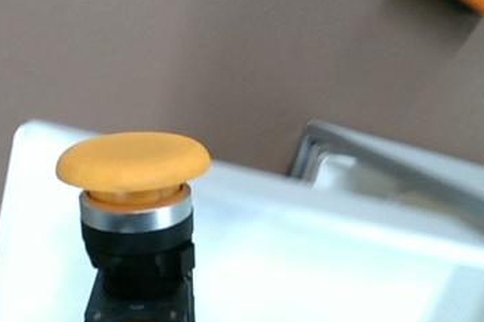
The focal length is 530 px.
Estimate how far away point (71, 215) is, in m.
0.227
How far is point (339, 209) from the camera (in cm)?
24.4
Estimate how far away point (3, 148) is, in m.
0.434
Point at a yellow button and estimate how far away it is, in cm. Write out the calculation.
Position in the image: (127, 167)
Endpoints: (56, 167), (207, 167)
Span in pixels = 207 - 56 = 151 px
True span ~ 3.8 cm
Distance = focal length * true span / span in pixels = 530 * 3.8 / 151 = 13.3 cm
